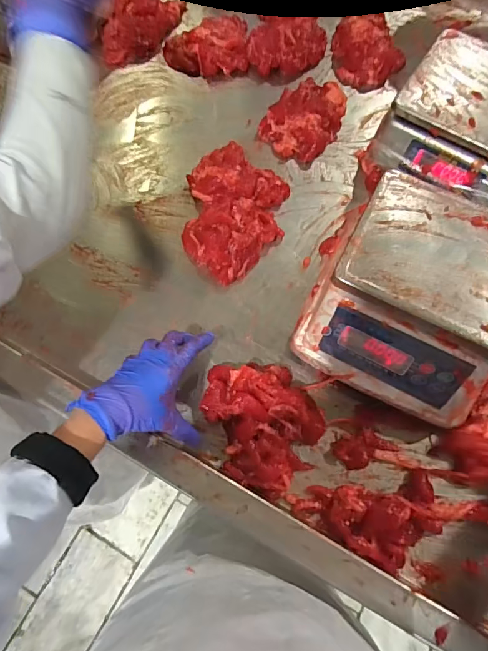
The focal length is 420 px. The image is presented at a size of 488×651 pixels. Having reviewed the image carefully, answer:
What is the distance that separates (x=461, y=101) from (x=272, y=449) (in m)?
0.555

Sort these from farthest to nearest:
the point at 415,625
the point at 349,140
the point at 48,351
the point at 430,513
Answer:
the point at 349,140
the point at 48,351
the point at 430,513
the point at 415,625

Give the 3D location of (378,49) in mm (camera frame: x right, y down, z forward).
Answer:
(234, -481, 736)

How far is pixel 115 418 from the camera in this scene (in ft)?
1.355

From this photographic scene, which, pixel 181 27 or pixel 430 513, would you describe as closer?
pixel 430 513

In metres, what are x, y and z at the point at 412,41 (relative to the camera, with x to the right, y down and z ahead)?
(0.313, -0.526, 0.783)

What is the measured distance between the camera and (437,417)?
0.511 m

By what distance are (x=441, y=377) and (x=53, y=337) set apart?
51.3cm

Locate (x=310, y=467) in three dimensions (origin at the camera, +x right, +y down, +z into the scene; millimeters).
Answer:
(83, 177, 530)

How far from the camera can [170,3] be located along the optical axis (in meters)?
0.810

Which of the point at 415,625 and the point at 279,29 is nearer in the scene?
the point at 415,625

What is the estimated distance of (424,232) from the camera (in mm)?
486

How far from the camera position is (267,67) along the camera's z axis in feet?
2.517

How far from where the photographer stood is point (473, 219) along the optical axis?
0.493 metres

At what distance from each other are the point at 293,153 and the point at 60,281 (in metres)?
0.425

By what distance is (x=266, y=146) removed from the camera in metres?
0.721

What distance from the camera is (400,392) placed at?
0.520 meters

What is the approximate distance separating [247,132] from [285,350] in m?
0.404

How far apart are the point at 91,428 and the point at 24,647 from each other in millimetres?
1180

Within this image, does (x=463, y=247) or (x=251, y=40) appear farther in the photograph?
(x=251, y=40)

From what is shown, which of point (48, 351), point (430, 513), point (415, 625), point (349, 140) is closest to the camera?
point (415, 625)

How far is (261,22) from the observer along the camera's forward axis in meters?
0.815

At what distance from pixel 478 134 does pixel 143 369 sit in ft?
1.829
